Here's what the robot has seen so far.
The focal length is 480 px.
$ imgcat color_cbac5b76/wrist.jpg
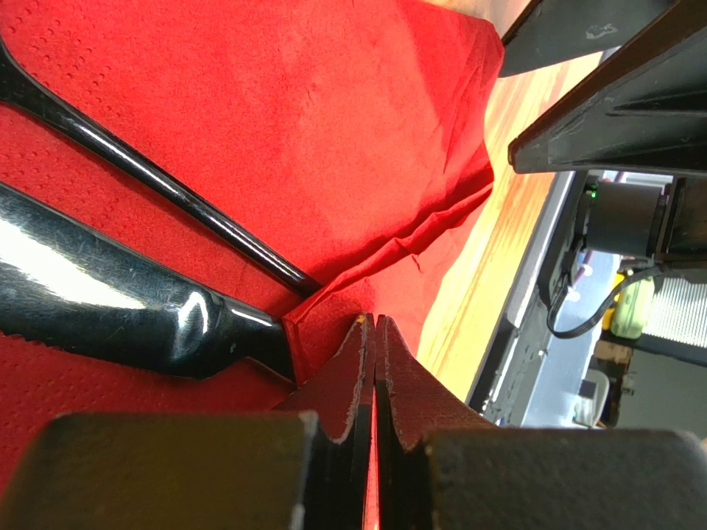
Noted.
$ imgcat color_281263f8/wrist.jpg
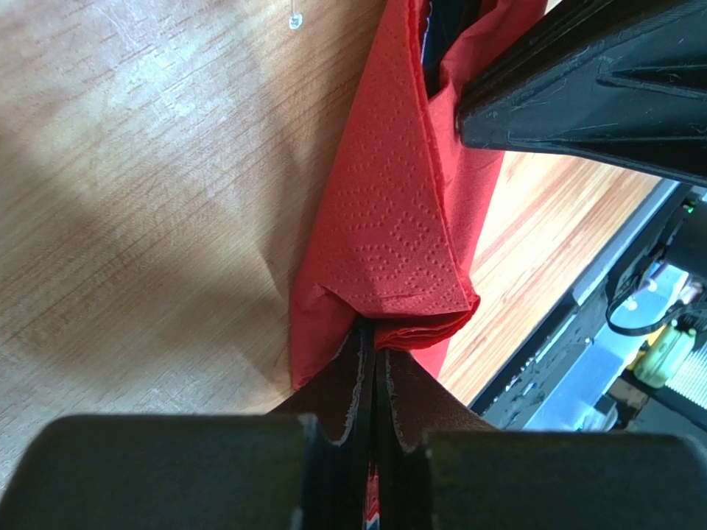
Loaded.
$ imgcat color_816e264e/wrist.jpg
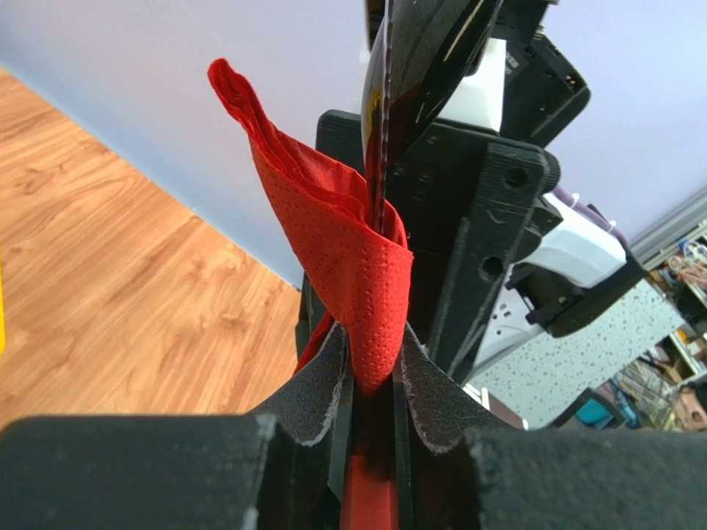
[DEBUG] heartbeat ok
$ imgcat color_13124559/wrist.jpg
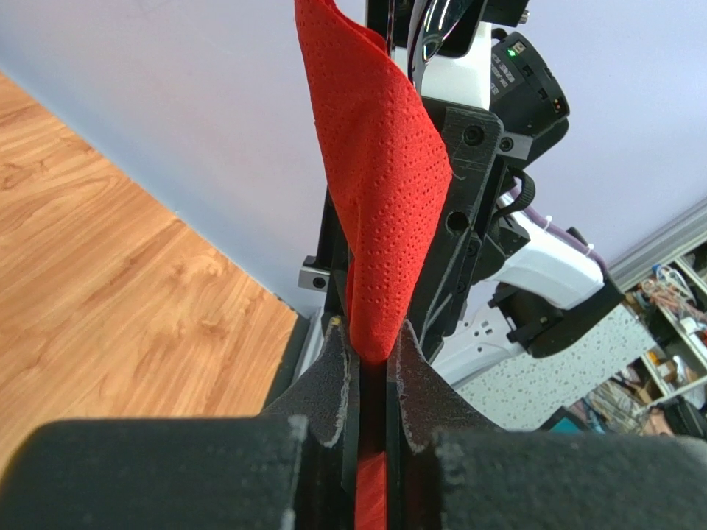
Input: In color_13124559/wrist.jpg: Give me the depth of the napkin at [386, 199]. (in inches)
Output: It's 4.2 in away.
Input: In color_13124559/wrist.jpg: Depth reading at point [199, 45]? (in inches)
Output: Looks like 28.6 in.
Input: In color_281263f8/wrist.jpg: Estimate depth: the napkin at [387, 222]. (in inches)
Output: That's 4.3 in.
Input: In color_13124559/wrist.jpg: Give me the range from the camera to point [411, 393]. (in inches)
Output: I'd say 3.4 in.
